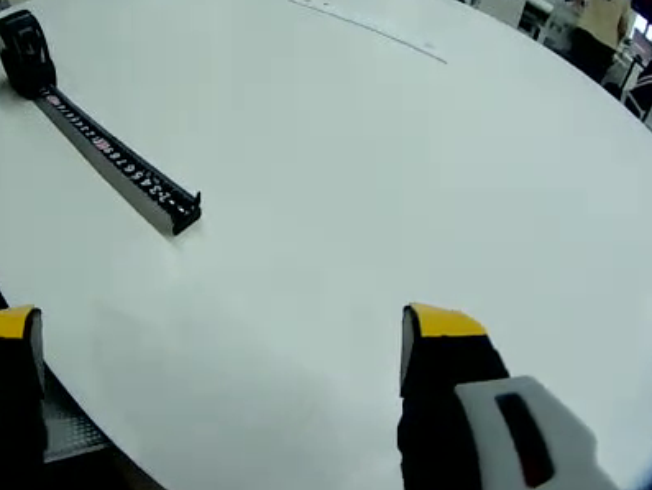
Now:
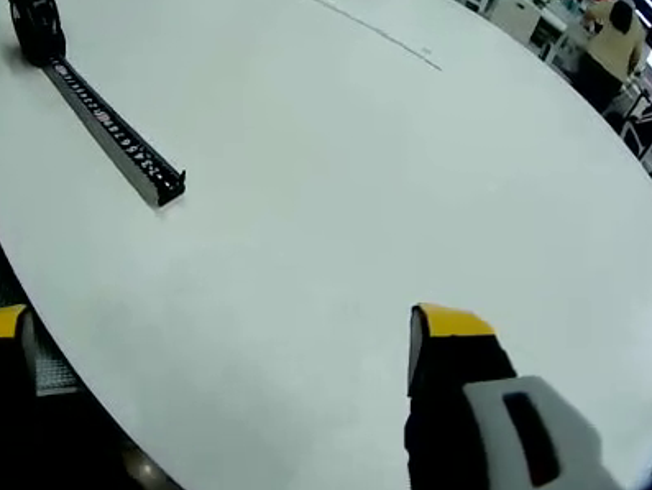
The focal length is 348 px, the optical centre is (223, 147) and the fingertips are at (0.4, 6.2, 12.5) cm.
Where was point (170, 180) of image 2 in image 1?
[184, 204]
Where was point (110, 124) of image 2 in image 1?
[111, 151]
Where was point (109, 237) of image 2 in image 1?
[120, 273]
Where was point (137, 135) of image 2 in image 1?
[141, 160]
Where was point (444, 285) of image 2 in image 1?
[466, 278]
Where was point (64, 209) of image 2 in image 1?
[68, 247]
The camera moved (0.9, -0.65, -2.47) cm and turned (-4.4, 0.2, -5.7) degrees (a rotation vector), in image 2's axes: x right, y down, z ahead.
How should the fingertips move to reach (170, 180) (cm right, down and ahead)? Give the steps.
In image 1: (184, 204)
Lens distortion: small
Corrected for the turn = (184, 204) rotated by (4.4, -0.2, 5.7) degrees = (179, 173)
Shift in x = 179 - 170 = 9 px, too small to triangulate
Estimated depth ≈ 25.1 cm
Right of the camera = (x - centre x) * depth / focal length = (170 - 223) * 25.1 / 348 = -3.8 cm
Down from the camera = (y - centre y) * depth / focal length = (180 - 147) * 25.1 / 348 = 2.4 cm
From the fingertips = (right, down, depth) - fingertips = (-3.8, 2.4, 25.1) - (0.4, 6.2, 12.5) = (-4.2, -3.8, 12.6) cm
Is that point where the fingertips would close? no
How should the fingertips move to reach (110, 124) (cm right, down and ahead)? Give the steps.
In image 1: (111, 151)
Lens distortion: too large to triangulate
Estimated depth ≈ 28.6 cm
Right of the camera ≈ -9.7 cm
Down from the camera ≈ -2.0 cm
From the fingertips = (right, down, depth) - fingertips = (-9.7, -2.0, 28.6) - (0.4, 6.2, 12.5) = (-10.1, -8.2, 16.1) cm
Is that point where the fingertips would close? no
